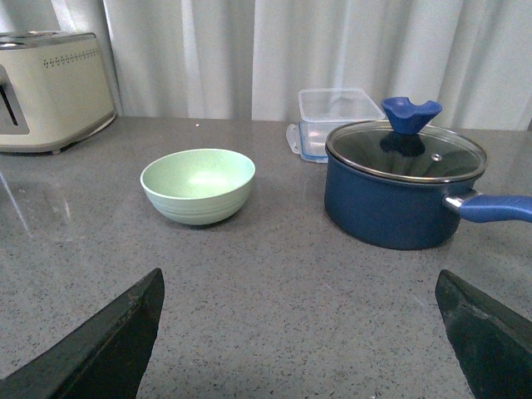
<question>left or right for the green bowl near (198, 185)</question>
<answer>That's left.</answer>
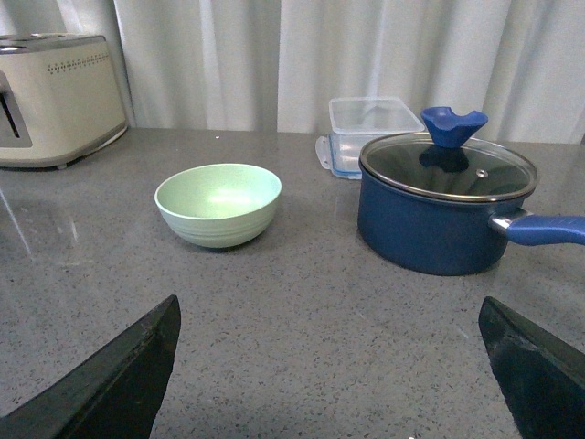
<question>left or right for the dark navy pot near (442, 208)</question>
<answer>That's right.</answer>
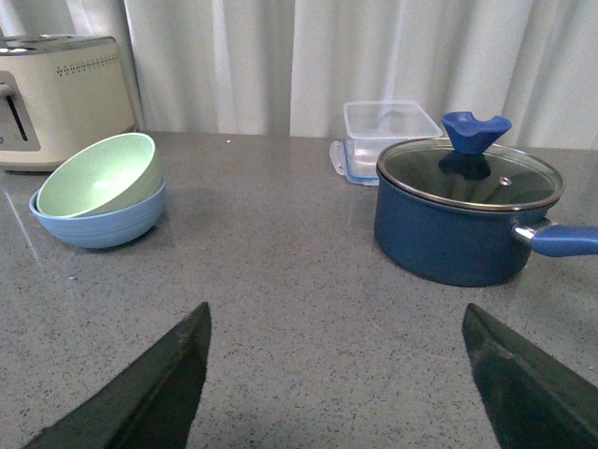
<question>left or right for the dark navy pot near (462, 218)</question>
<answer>That's right.</answer>
